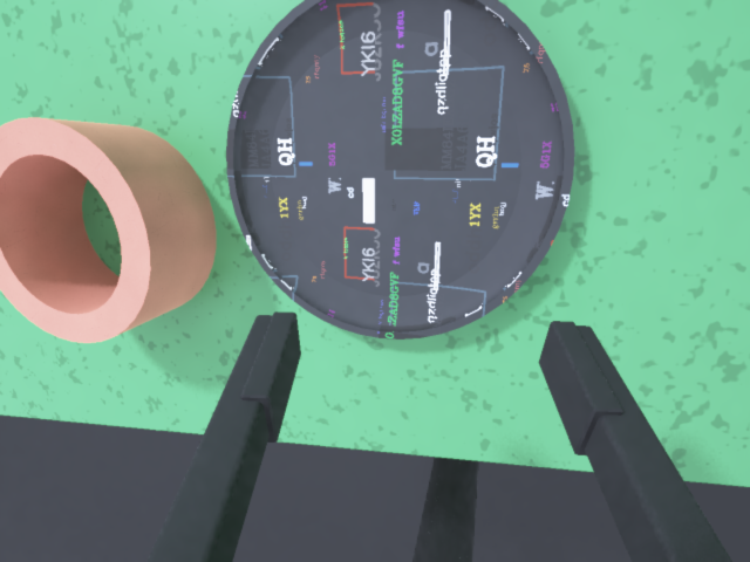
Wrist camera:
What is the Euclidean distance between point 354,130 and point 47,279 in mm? 181 mm
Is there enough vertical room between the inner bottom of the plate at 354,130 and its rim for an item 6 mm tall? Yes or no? yes
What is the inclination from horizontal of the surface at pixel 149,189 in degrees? 90°
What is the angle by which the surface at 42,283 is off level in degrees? 90°
